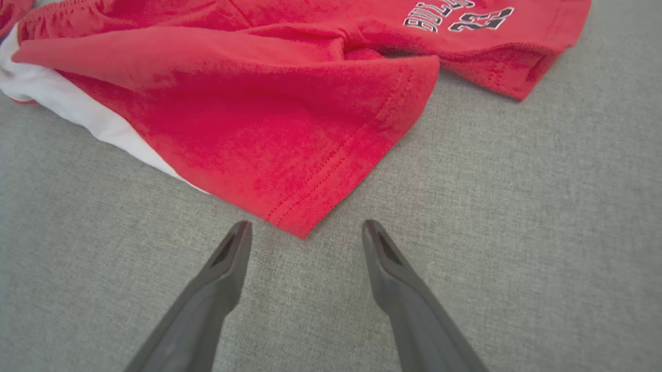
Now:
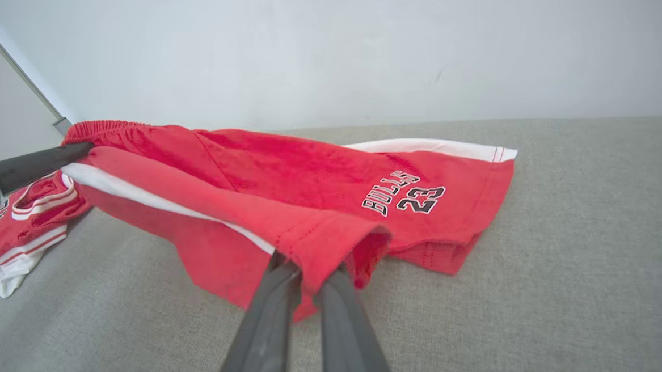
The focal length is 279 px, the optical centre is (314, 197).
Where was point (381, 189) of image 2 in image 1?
[428, 7]
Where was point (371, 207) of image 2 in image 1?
[416, 26]
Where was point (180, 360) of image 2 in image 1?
[156, 191]
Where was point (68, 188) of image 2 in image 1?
out of view
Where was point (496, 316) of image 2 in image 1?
[569, 147]
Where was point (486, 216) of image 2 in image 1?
[564, 40]
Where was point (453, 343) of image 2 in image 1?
[519, 171]
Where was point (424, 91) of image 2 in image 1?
out of view
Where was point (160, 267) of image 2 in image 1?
hidden
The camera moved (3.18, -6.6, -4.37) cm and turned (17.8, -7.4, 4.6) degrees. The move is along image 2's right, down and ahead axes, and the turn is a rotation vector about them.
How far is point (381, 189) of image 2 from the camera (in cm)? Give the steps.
Same point in image 1: (428, 7)
Lens distortion: small
With the camera's turn undone = (428, 7) rotated by (-17.8, 7.4, -4.6) degrees = (441, 100)
Parallax in y = 100 - 189 = -89 px
Pixels from centre = 100 - 197 = -97 px
Depth = (focal length * move down - pixels from centre * move ahead) / parallax = (279 * (-6.6) - (-97) * (-4.37)) / (-89) = (-1841.4 - 423.89) / (-89) = -2265.29 / (-89) = 25.5 cm
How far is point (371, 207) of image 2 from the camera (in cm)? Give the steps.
Same point in image 1: (416, 26)
Lens distortion: small
With the camera's turn undone = (416, 26) rotated by (-17.8, 7.4, -4.6) degrees = (433, 116)
Parallax in y = 116 - 207 = -91 px
Pixels from centre = 116 - 197 = -81 px
Depth = (focal length * move down - pixels from centre * move ahead) / parallax = (279 * (-6.6) - (-81) * (-4.37)) / (-91) = (-1841.4 - 353.97) / (-91) = -2195.37 / (-91) = 24.1 cm
